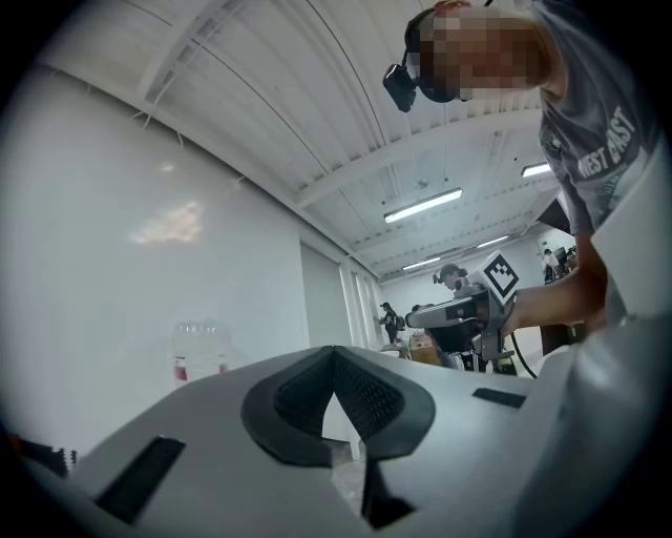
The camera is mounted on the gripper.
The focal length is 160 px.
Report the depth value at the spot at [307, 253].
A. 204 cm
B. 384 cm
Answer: A
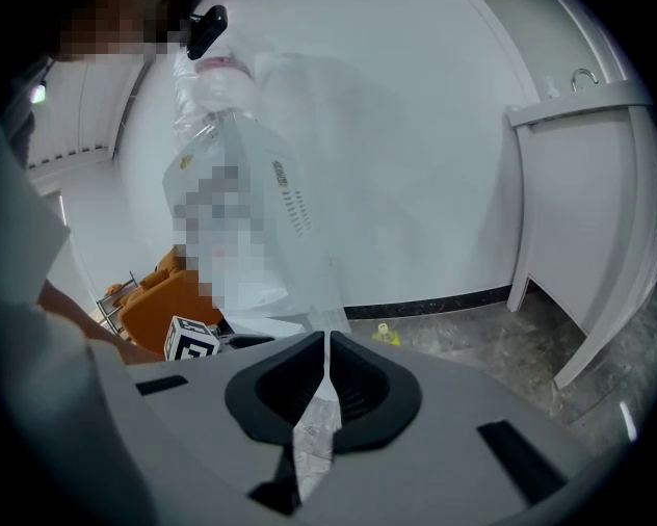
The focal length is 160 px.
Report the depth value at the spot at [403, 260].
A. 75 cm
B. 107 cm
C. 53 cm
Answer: C
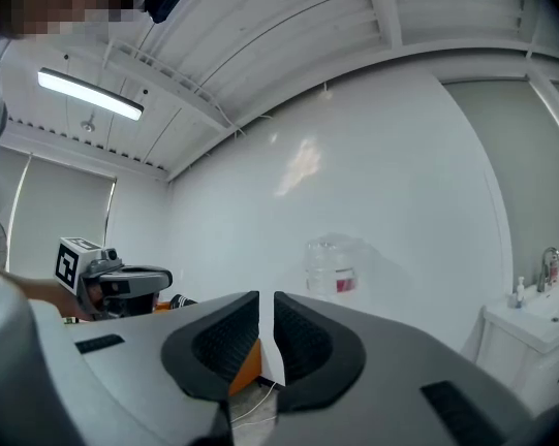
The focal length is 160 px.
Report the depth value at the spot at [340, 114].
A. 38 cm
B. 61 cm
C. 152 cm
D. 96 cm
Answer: D
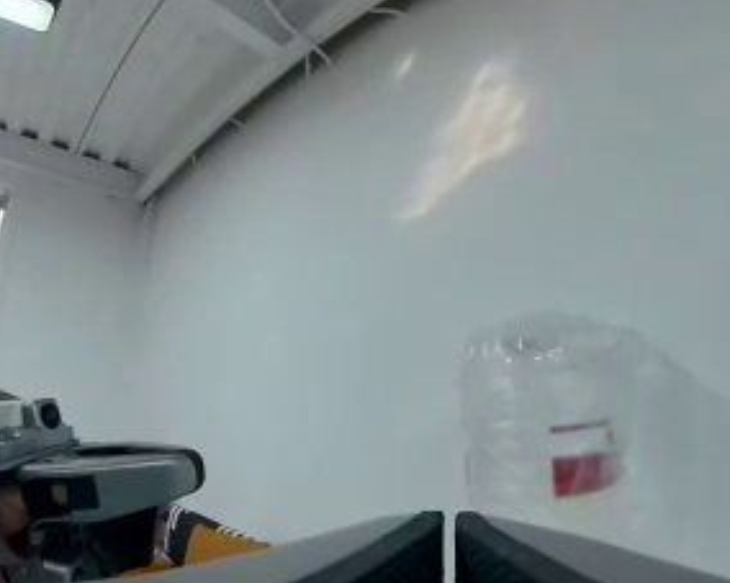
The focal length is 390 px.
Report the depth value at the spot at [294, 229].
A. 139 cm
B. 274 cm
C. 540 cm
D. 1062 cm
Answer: A
